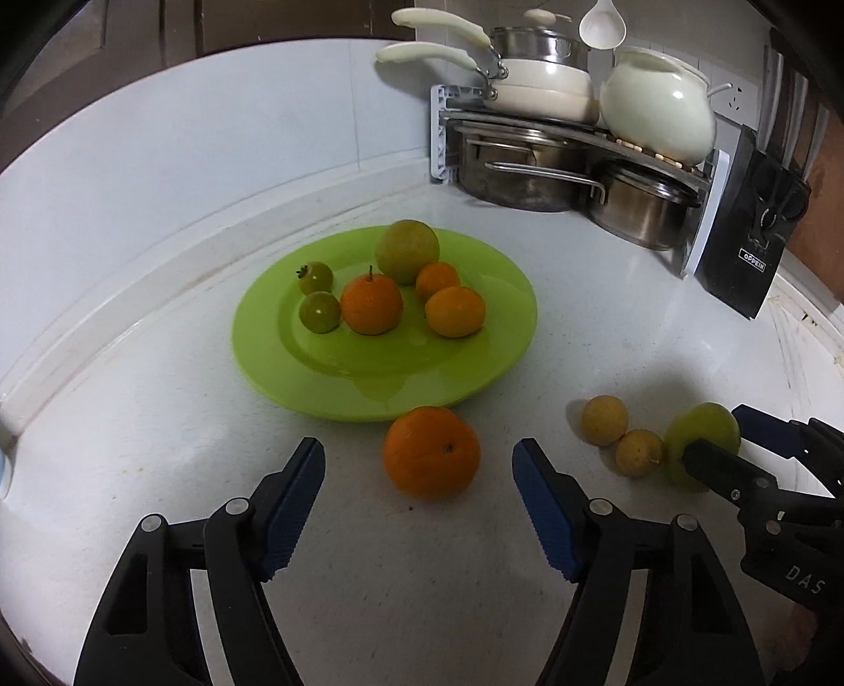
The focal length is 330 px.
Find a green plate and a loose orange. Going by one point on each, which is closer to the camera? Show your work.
Green plate: at (464, 364), depth ~ 18.2 cm
Loose orange: at (432, 453), depth ~ 12.3 cm
Depths: 12.3 < 18.2
Closer to the camera: loose orange
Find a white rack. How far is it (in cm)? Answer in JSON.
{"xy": [575, 132], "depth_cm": 27.4}
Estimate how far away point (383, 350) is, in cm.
20.4
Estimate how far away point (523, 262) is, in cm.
28.9
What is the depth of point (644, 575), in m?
0.102
